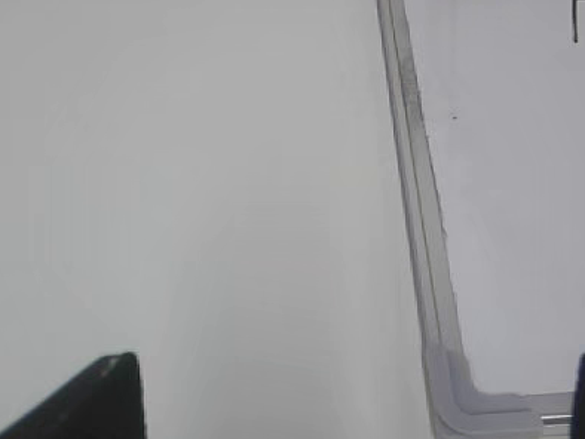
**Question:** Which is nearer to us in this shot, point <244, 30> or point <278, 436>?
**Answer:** Point <278, 436>, it seems.

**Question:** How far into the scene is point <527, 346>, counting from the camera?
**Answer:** Around 36.0 cm.

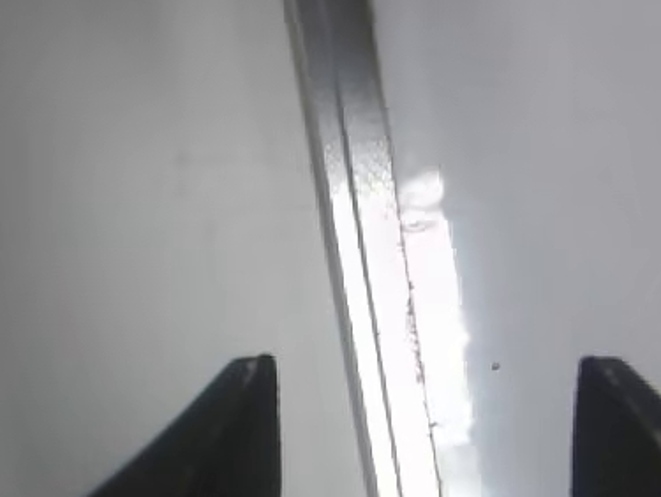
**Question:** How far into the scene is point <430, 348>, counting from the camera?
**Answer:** Around 22.9 cm.

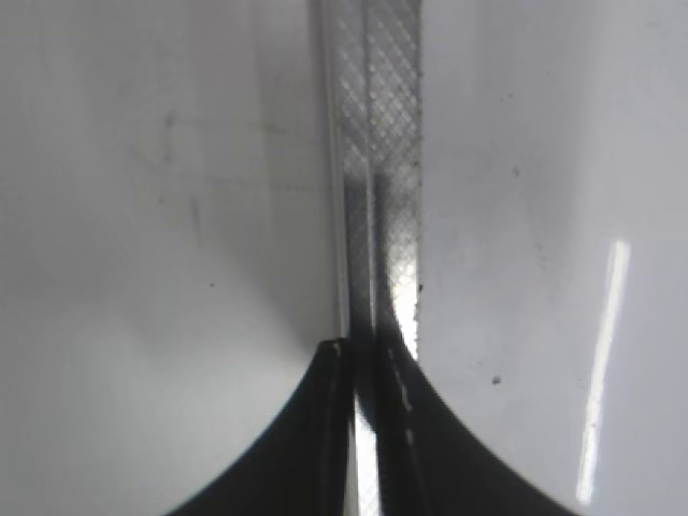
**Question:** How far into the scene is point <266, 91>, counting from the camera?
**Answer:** Around 10.8 cm.

